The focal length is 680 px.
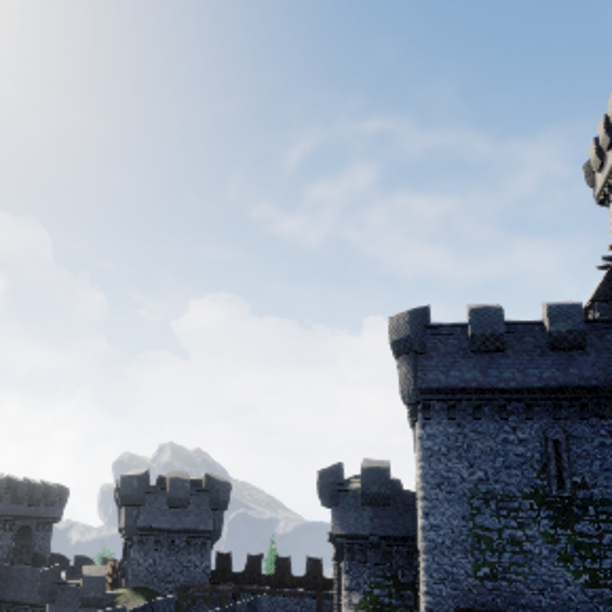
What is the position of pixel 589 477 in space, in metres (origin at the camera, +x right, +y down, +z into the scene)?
(10.78, 6.72, 26.98)

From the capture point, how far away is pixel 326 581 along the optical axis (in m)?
42.2

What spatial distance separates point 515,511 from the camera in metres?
27.0

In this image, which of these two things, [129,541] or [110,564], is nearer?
[129,541]

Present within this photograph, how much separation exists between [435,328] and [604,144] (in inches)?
823

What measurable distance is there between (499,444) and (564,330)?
5.24 metres

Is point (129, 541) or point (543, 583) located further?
point (129, 541)

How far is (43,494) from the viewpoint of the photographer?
57.3 metres

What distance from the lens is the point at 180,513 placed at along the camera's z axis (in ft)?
135

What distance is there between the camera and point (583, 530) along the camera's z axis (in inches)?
1040

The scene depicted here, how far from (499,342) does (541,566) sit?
8722mm

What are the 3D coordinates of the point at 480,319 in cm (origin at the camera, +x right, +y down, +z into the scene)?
(705, 66, 2879)

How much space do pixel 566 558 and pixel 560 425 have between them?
5.03 m

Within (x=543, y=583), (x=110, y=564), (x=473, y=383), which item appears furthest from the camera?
(x=110, y=564)

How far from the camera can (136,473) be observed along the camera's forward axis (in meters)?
40.9

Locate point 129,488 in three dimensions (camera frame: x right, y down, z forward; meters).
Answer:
(-10.99, 11.37, 40.41)

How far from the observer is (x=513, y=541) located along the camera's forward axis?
26.7 metres

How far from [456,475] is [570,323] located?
759cm

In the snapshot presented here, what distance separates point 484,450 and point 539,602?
5852mm

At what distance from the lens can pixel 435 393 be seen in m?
28.7

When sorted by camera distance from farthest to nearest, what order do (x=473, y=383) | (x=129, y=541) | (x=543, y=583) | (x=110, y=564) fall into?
(x=110, y=564) > (x=129, y=541) > (x=473, y=383) > (x=543, y=583)

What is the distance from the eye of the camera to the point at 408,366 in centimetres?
2914

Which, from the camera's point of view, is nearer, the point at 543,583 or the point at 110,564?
the point at 543,583
